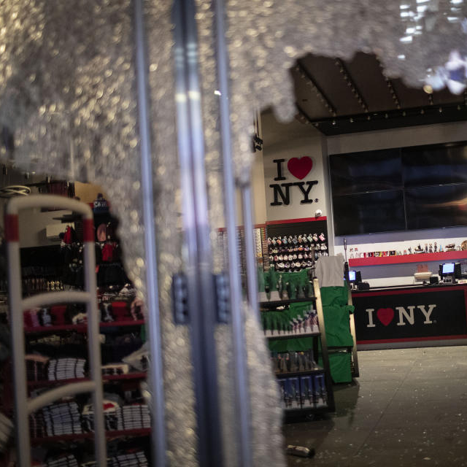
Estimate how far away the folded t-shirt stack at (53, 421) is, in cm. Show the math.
Edges: (30, 418), (81, 418)
Actual size ~ 29.2 cm
Apparent size = 81 - 30 = 51 px
Focal length ~ 580 px
Depth = focal length * actual size / apparent size = 580 * 29.2 / 51 = 332.1 cm
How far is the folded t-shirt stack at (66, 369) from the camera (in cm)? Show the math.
Edges: (47, 370), (85, 367)
Actual size ~ 22.9 cm
Apparent size = sqrt((85 - 47)**2 + (370 - 367)**2) = 38 px
Depth = focal length * actual size / apparent size = 580 * 22.9 / 38 = 349.5 cm
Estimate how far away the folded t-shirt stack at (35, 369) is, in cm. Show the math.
Edges: (37, 353), (37, 381)
Actual size ~ 16.5 cm
Apparent size = 381 - 353 = 28 px
Depth = focal length * actual size / apparent size = 580 * 16.5 / 28 = 341.8 cm
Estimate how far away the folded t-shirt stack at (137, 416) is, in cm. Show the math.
Edges: (120, 417), (150, 417)
Actual size ~ 17.8 cm
Apparent size = 150 - 120 = 30 px
Depth = focal length * actual size / apparent size = 580 * 17.8 / 30 = 344.1 cm
